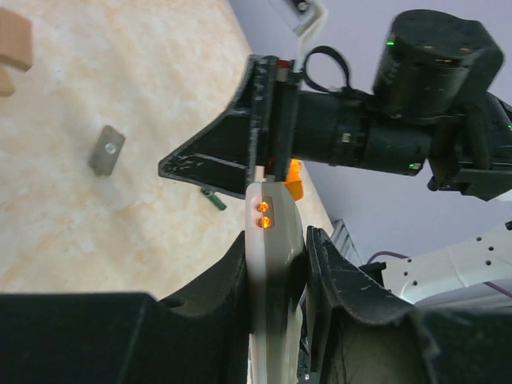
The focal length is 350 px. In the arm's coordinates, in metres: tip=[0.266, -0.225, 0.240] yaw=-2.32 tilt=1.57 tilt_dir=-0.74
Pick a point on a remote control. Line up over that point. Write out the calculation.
Remote control: pixel (271, 232)
Going straight down, the gripper lands at: (31, 334)
Gap right in the picture ≈ -0.024 m, ignoring height (the point only appears right of the landing spot because of the viewpoint)
Gap up in the picture ≈ -0.015 m, ignoring height (the point only appears above the landing spot because of the viewpoint)
Picture right, in the arm's axes = (cos(yaw), sin(yaw)) = (cos(-2.32), sin(-2.32)) = (-0.681, -0.732)
Picture up, in the arm's axes = (-sin(yaw), cos(yaw)) = (0.732, -0.681)
Move = gap right × picture right + gap up × picture up = -0.024 × (-0.681, -0.732) + (-0.015) × (0.732, -0.681) = (0.005, 0.028) m
New position = tip + move = (0.266, -0.225) + (0.005, 0.028) = (0.271, -0.197) m
Distance to move = √(0.005² + 0.028²) = 0.028 m
Already lined up (within 0.02 m)? 0.028 ≥ 0.02, so no
